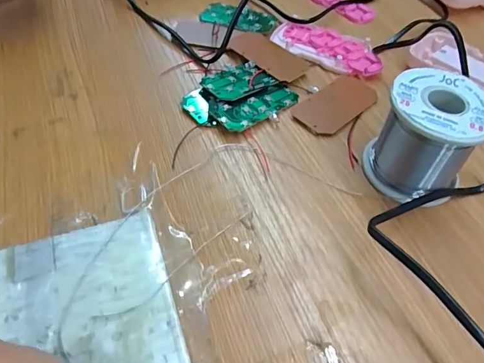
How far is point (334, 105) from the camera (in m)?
0.33
